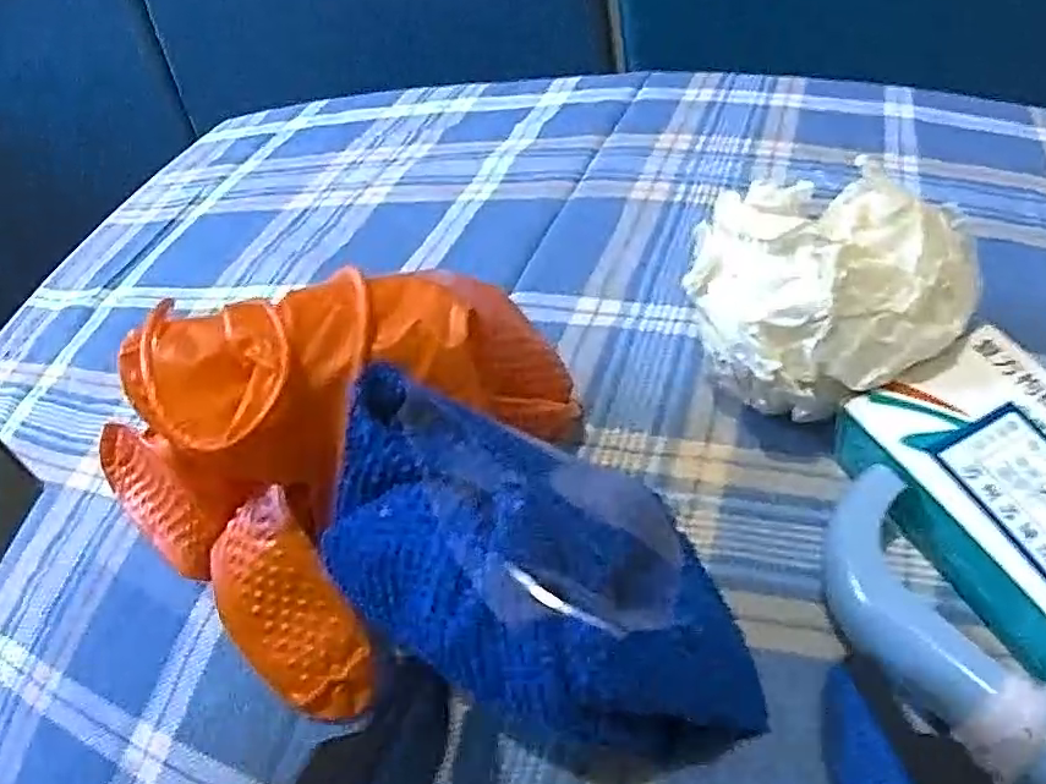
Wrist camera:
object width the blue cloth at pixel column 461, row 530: 4 centimeters
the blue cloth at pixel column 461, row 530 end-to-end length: 8 centimeters
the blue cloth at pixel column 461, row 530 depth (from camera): 10 centimeters
